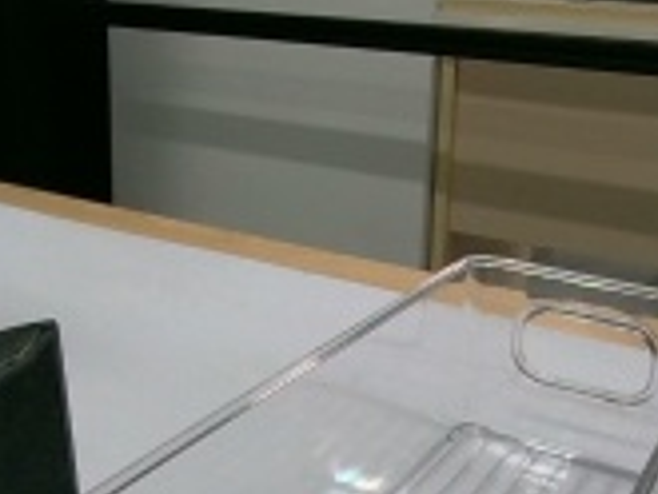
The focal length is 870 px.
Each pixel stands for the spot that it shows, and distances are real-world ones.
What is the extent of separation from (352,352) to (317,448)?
3.1 cm

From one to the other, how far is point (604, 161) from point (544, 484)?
1238 millimetres

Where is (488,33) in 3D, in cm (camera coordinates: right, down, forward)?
(21.6, -28.6, 117.2)

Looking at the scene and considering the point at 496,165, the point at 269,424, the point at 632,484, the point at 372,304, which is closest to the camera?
the point at 269,424

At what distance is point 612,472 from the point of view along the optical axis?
30.9 centimetres

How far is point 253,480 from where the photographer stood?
22.8 centimetres

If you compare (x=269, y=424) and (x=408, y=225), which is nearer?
(x=269, y=424)

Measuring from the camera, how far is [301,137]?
1.73 meters

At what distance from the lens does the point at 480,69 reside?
152.7 centimetres

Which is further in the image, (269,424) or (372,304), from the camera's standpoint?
(372,304)

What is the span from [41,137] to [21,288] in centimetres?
125.7

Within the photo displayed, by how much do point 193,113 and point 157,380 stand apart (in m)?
1.52

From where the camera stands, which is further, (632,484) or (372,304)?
(372,304)

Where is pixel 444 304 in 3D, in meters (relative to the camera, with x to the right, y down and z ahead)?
(0.044, 0.022, 0.322)

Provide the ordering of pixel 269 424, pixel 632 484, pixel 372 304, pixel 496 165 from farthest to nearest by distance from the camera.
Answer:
pixel 496 165 > pixel 372 304 > pixel 632 484 > pixel 269 424

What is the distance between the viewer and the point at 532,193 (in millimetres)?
1541

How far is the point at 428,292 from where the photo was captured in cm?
30.6

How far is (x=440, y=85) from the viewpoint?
1.56m

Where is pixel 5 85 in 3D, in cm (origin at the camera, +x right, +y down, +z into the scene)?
(-59.3, -29.6, 165.7)

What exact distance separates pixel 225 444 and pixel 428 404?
127 millimetres

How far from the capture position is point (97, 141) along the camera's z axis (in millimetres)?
1687

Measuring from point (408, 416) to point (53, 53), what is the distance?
149.5 cm

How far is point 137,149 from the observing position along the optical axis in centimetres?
196.5
